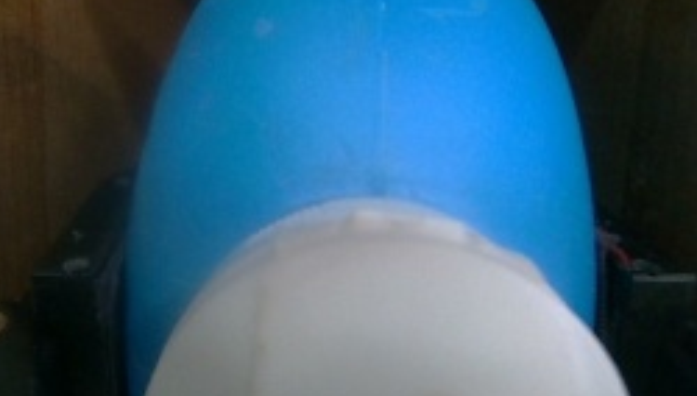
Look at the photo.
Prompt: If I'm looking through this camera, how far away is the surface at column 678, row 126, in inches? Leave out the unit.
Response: 4

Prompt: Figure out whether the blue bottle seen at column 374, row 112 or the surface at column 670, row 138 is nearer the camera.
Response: blue bottle seen at column 374, row 112

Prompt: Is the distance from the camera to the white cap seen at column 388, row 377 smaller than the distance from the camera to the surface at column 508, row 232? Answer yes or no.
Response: yes

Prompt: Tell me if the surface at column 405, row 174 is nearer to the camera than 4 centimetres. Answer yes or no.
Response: no

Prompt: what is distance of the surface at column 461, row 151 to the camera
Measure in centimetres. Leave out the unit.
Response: 7

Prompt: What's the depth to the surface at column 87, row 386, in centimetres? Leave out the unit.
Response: 7

